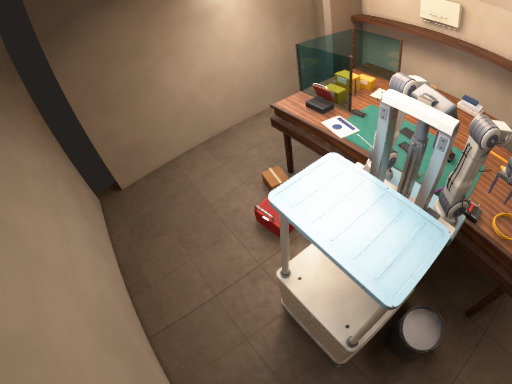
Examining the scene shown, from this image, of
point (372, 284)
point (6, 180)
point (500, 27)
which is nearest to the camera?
point (372, 284)

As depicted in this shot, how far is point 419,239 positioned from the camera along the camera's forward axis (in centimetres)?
61.5

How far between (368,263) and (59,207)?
1.867m

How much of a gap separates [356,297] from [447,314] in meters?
0.999

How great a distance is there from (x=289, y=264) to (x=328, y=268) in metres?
0.185

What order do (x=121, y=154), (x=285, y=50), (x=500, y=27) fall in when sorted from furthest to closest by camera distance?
(x=285, y=50) → (x=121, y=154) → (x=500, y=27)

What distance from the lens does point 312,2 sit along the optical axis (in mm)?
2830

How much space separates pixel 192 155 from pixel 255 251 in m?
1.517

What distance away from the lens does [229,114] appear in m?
3.151

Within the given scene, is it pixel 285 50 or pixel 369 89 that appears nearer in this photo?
pixel 369 89

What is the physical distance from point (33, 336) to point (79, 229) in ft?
4.025

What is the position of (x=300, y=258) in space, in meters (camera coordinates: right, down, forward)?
(0.212, 0.317, 1.219)

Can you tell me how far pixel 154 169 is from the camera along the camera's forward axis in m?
2.935

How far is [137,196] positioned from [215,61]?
1.705 meters

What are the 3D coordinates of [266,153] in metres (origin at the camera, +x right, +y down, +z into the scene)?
(0.111, -0.408, 2.781)

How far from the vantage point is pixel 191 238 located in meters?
2.178

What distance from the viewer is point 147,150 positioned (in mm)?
2750

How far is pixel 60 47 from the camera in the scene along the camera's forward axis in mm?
1615

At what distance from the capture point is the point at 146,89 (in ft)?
7.769

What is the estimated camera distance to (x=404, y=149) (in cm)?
139.8

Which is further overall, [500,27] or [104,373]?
[500,27]

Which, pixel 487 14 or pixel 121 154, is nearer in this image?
pixel 487 14

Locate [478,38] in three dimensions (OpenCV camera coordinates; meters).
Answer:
(1.861, -1.284, 1.378)
